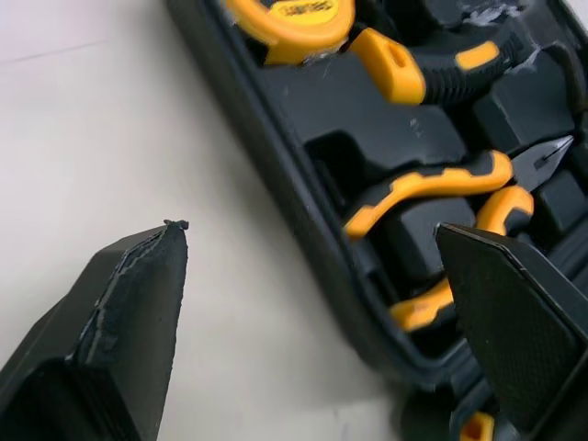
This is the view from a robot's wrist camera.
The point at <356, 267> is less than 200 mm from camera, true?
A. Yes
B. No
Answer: A. Yes
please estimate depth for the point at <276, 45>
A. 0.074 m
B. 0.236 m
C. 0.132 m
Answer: C. 0.132 m
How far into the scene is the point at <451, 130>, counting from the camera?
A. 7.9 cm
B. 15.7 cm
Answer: B. 15.7 cm
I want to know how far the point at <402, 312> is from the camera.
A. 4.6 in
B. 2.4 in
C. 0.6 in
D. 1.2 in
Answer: A. 4.6 in
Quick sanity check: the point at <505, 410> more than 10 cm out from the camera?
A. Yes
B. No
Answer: B. No
